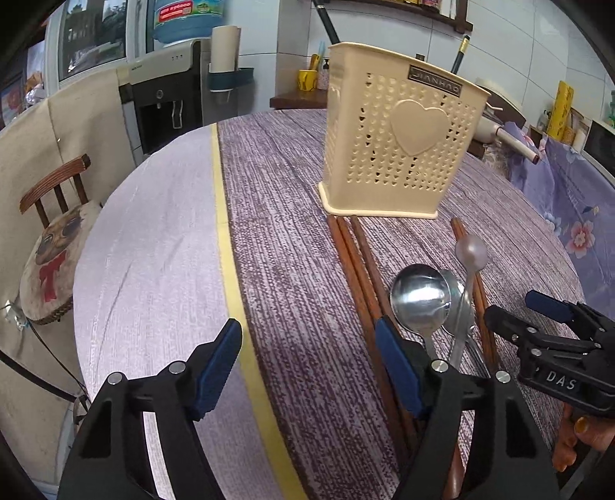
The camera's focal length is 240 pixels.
Q: Locate a cream perforated utensil holder with one point.
A: column 399, row 138
